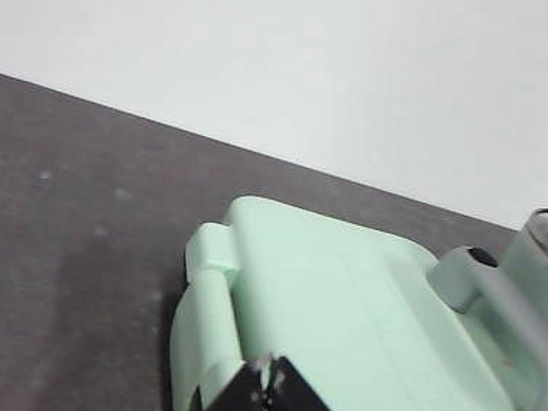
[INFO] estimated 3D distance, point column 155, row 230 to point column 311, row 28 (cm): 31.9
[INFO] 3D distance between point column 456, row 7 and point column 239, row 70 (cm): 25.2
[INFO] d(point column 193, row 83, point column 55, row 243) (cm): 31.9
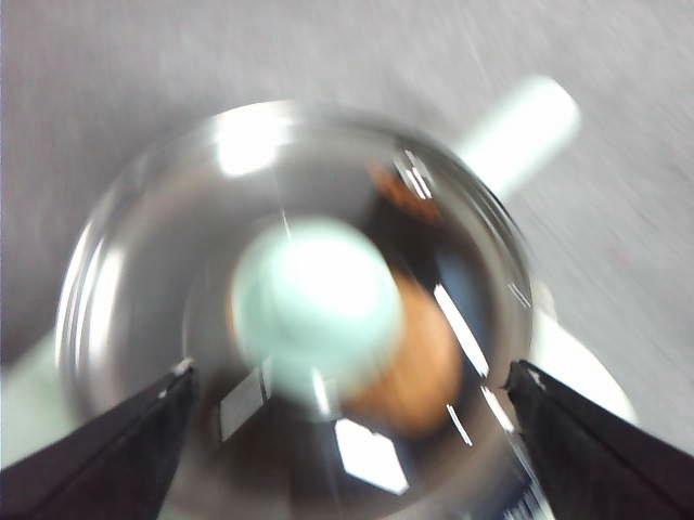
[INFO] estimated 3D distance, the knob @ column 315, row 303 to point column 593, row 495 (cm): 7.8
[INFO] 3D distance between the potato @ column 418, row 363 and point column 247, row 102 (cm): 24.6
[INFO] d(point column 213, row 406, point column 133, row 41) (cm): 29.7
